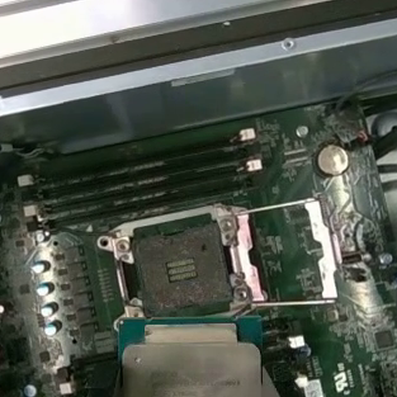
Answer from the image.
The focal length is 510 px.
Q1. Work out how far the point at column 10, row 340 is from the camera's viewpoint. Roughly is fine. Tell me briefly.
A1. About 32 centimetres from the camera.

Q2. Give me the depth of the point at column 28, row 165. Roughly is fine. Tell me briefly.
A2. 33 centimetres or so.

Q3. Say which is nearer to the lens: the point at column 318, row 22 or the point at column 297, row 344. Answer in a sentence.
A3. The point at column 318, row 22 is nearer.

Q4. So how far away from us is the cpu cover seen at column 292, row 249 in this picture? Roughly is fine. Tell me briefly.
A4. Roughly 34 centimetres.

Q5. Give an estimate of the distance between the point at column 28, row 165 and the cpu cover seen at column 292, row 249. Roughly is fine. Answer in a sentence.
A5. That's roughly 18 centimetres.

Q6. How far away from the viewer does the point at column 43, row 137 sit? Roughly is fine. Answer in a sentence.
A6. I'd say 30 centimetres.

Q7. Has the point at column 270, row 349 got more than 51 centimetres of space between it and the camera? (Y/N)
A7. N

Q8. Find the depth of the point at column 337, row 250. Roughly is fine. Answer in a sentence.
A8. It's roughly 34 centimetres from the lens.

